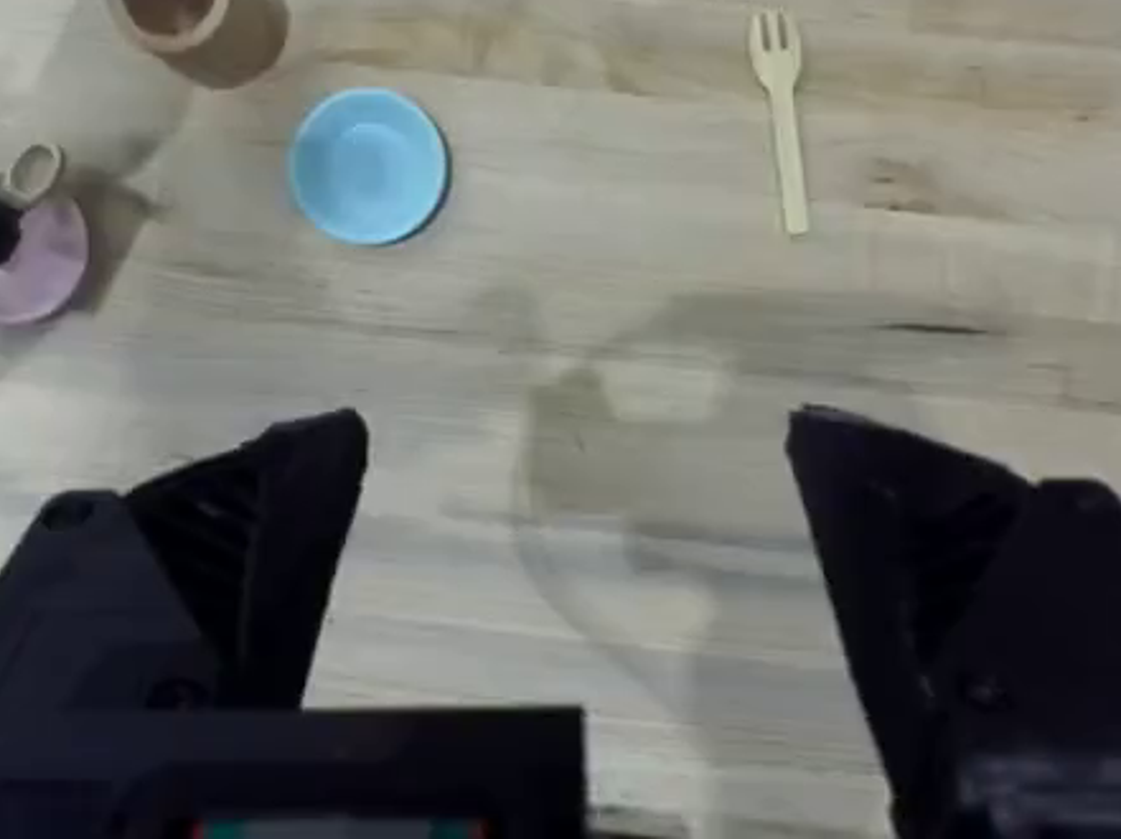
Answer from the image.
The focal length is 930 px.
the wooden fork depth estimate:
476 millimetres
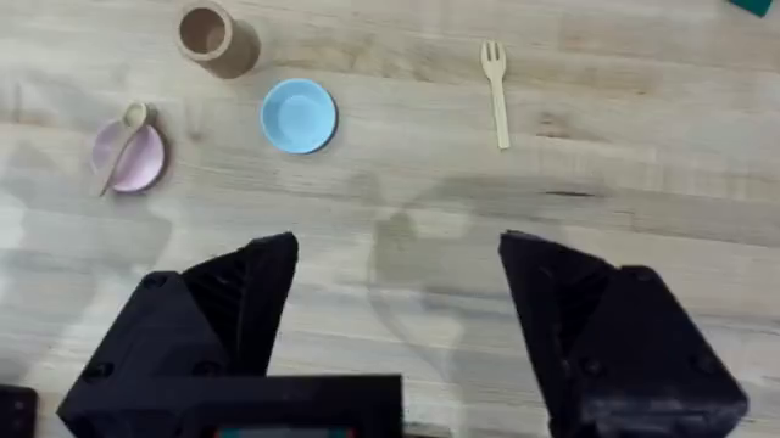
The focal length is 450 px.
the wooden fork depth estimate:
476 millimetres
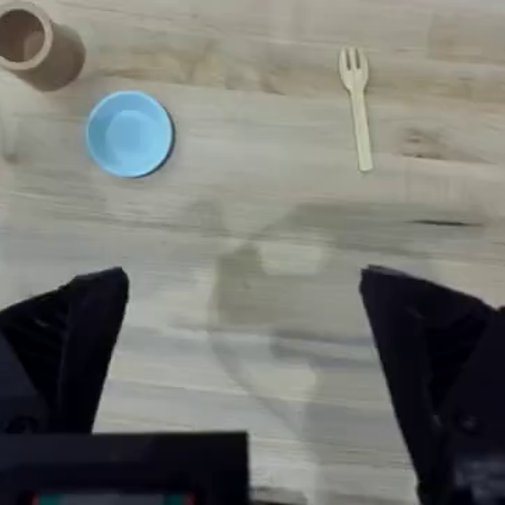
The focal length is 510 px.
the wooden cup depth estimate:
463 millimetres
